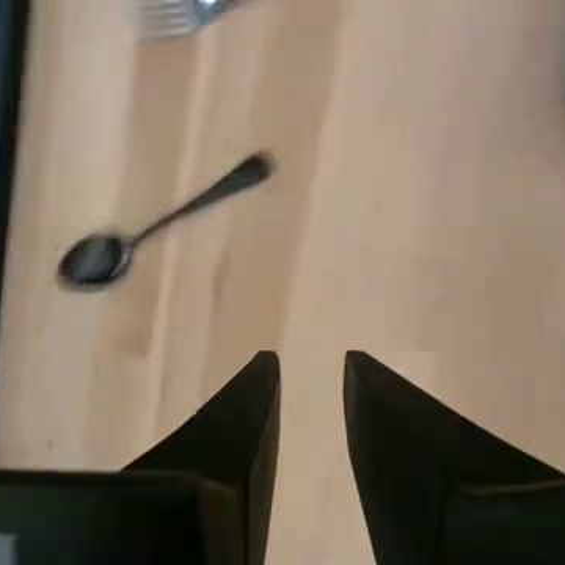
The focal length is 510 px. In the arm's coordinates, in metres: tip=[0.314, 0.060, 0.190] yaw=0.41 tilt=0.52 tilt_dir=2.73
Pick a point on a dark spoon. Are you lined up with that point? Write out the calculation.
Dark spoon: pixel (96, 259)
Where the gripper would land: (407, 328)
Gap right in the picture ≈ -0.205 m
Gap up in the picture ≈ 0.045 m
Picture right, in the arm's axes = (cos(yaw), sin(yaw)) = (cos(0.41), sin(0.41)) = (0.917, 0.399)
Picture up, in the arm's axes = (-sin(yaw), cos(yaw)) = (-0.399, 0.917)
Move = gap right × picture right + gap up × picture up = -0.205 × (0.917, 0.399) + 0.045 × (-0.399, 0.917) = (-0.206, -0.041) m
Goal = tip + move = (0.314, 0.060) + (-0.206, -0.041) = (0.108, 0.019) m
Length of the move = √((-0.206)² + (-0.041)²) = 0.210 m
Lined up (within 0.02 m)? 0.210 ≥ 0.02, so no
